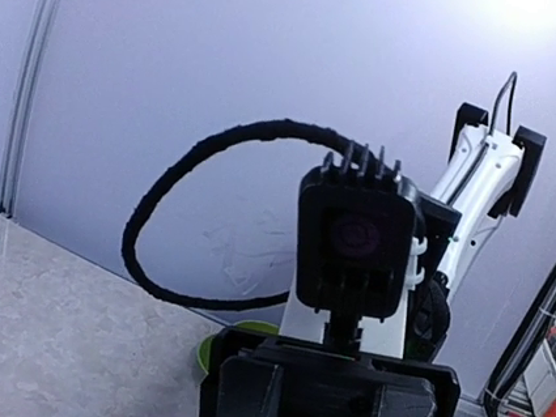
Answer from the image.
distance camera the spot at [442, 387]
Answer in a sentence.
I'd estimate 16.1 cm.

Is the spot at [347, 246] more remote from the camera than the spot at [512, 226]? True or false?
False.

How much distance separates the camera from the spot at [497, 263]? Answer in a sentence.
I'd say 69.1 cm.

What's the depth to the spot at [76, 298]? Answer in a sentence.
The depth is 63.5 cm.

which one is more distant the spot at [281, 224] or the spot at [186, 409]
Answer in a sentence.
I think the spot at [281, 224].

